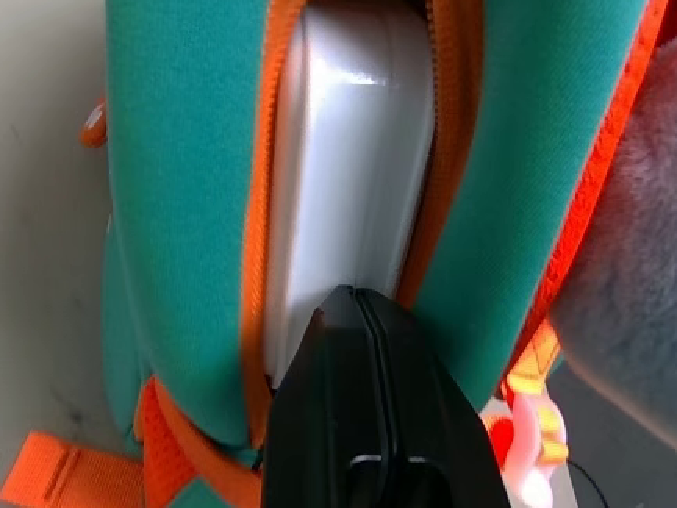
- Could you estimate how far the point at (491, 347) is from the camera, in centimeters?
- Somewhere near 10.5 cm.
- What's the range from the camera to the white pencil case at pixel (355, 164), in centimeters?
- The camera is 9.9 cm from the white pencil case at pixel (355, 164).
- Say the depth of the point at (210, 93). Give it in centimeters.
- Looks like 8.8 cm.
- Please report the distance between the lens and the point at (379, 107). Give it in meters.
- Roughly 0.095 m.
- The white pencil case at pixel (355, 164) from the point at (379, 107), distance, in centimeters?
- ~1.0 cm
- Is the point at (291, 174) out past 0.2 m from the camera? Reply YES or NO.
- NO
